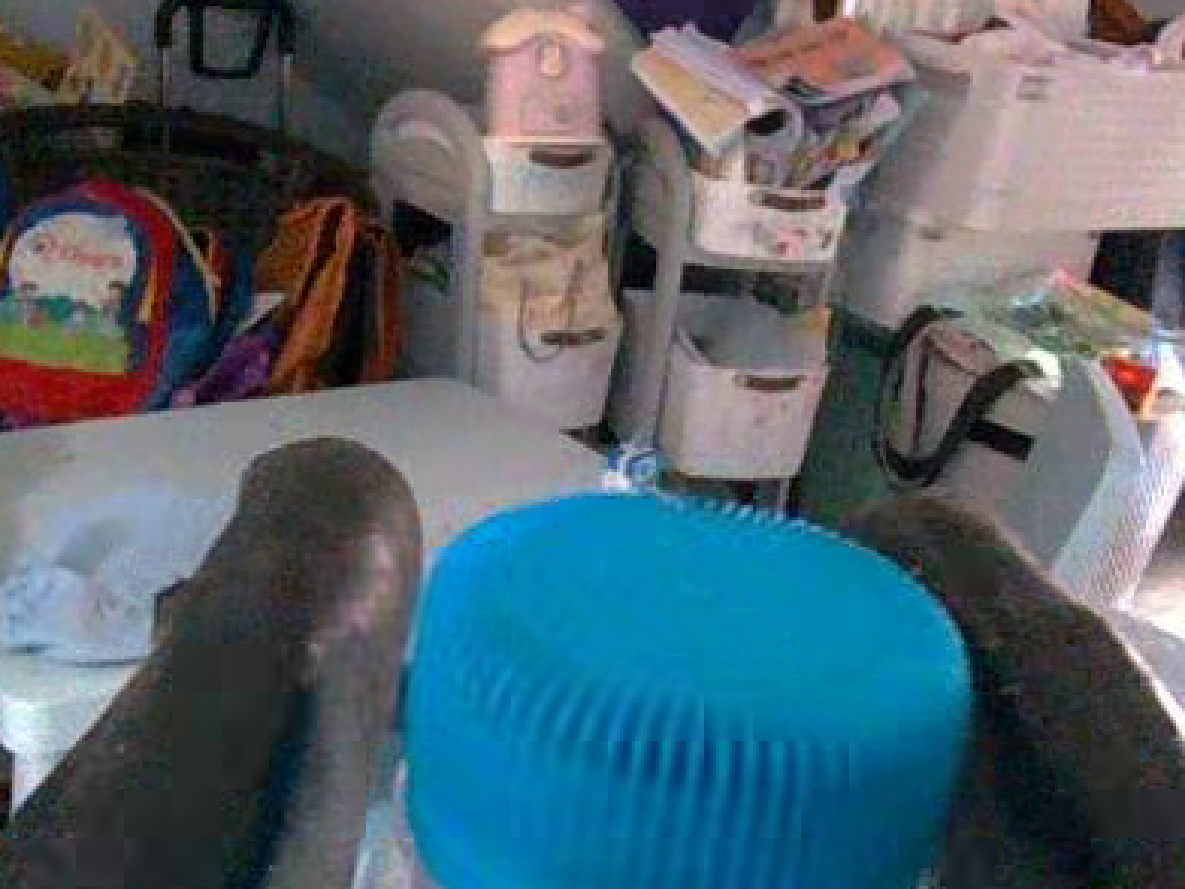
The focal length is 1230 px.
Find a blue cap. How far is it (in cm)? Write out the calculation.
Pixel: (687, 718)
Edges: (408, 694), (948, 802)
Span in pixels = sqrt((948 - 408)^2 + (802 - 694)^2) = 551 px
True span: about 3.1 cm
Distance = focal length * true span / span in pixels = 1230 * 3.1 / 551 = 6.9 cm
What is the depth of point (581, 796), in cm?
6.4
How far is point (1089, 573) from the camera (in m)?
1.10
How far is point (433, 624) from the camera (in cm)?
7.4
